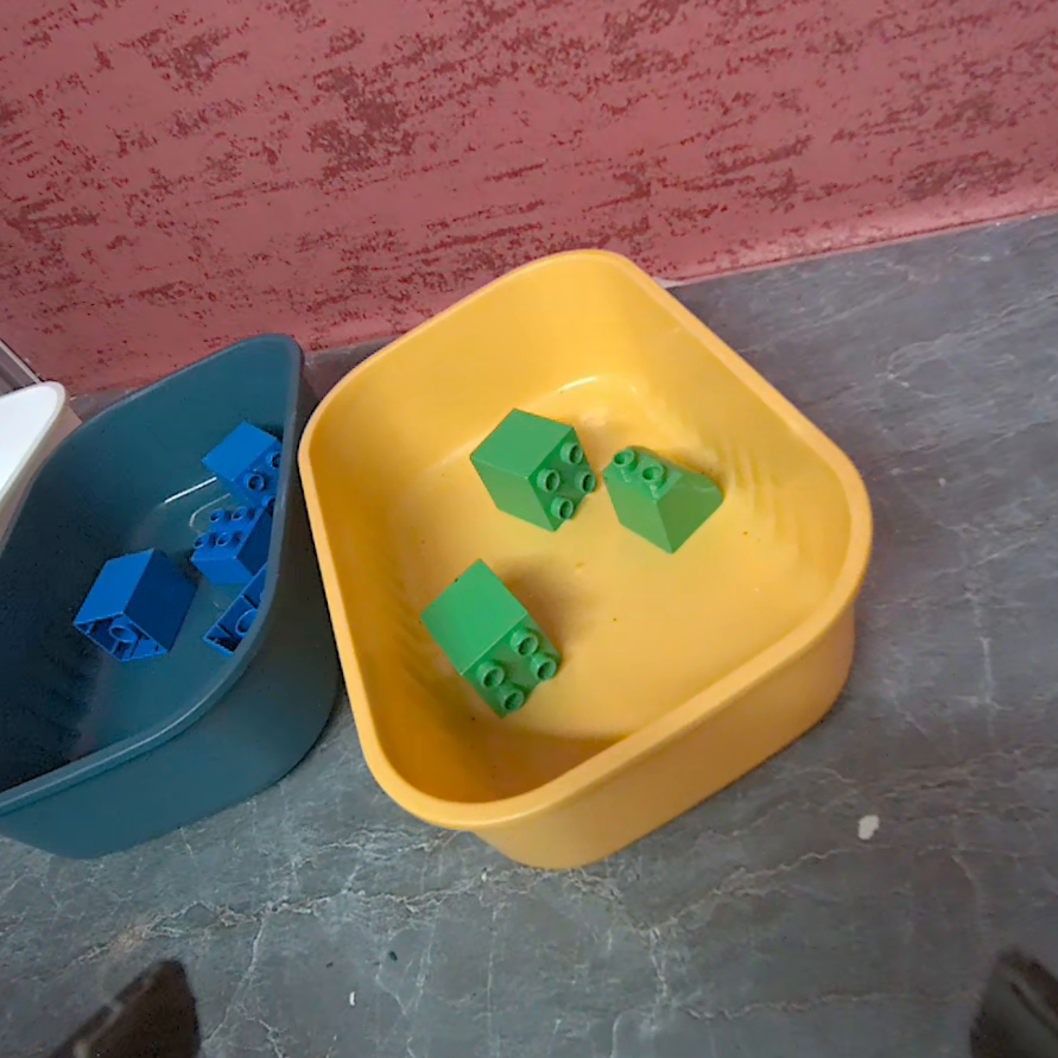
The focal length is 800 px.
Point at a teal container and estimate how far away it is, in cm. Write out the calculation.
Pixel: (23, 734)
Endpoints: (67, 855), (290, 340)
Size in the image = √((290 − 67)² + (855 − 340)²) = 561 px
Real size ≈ 24.6 cm
Distance from the camera = focal length × real size / size in the image = 800 × 24.6 / 561 = 35.1 cm
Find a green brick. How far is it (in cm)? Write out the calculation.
Pixel: (482, 625)
Endpoints: (447, 590), (533, 687)
Size in the image = √((533 − 447)² + (687 − 590)²) = 130 px
Real size ≈ 4.7 cm
Distance from the camera = focal length × real size / size in the image = 800 × 4.7 / 130 = 28.9 cm
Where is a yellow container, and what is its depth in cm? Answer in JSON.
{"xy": [703, 640], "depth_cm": 29.0}
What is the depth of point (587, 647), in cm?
30.7
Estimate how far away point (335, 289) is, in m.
0.545
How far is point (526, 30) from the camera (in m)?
0.390
